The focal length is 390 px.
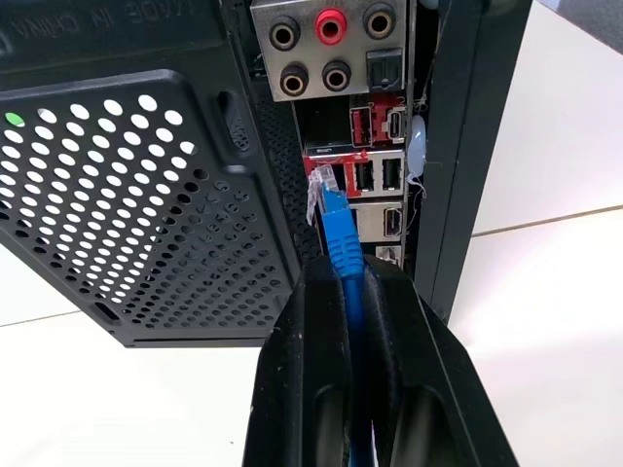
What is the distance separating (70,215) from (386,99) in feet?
0.40

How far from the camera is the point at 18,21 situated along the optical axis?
0.09m

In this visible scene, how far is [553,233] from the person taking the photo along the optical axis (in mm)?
240

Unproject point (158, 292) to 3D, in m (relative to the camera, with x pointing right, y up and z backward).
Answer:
(-0.071, -0.028, -0.183)

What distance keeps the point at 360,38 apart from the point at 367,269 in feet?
0.19

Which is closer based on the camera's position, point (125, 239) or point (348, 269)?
point (348, 269)

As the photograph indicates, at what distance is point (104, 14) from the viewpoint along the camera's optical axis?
8.8cm

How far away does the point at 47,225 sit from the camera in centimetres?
14.7

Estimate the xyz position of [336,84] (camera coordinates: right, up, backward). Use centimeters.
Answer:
(0.8, 4.1, -10.4)

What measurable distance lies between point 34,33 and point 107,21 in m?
0.02

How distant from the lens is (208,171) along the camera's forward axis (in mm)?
124

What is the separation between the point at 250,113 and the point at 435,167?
0.200 ft

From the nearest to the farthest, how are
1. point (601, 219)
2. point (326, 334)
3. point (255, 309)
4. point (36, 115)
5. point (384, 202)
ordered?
point (326, 334) → point (36, 115) → point (384, 202) → point (255, 309) → point (601, 219)

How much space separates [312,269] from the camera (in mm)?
79

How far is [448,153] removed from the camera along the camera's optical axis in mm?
119

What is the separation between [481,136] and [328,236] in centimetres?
5.7

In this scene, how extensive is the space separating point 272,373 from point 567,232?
0.809 feet

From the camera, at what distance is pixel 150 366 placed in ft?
0.73

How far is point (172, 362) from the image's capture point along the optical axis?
0.724 ft

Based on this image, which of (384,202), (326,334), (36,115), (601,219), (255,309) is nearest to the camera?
(326,334)

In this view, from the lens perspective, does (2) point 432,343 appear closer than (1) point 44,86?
Yes

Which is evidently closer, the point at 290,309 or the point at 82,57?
the point at 290,309

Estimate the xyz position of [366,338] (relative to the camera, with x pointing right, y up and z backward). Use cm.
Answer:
(1.2, -2.1, -7.6)
